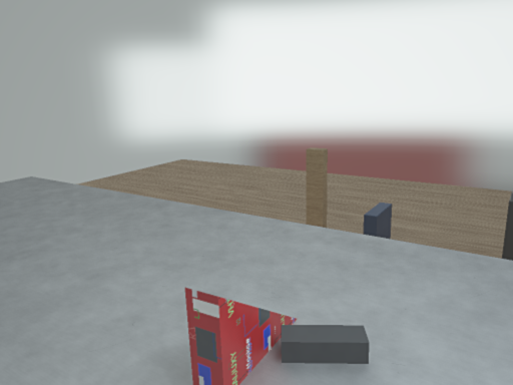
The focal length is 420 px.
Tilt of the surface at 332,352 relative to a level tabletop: 90 deg
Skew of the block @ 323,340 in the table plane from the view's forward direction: 86 deg
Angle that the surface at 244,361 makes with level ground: 90 deg
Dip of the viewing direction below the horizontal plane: 15 deg
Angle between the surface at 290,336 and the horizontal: 1 deg
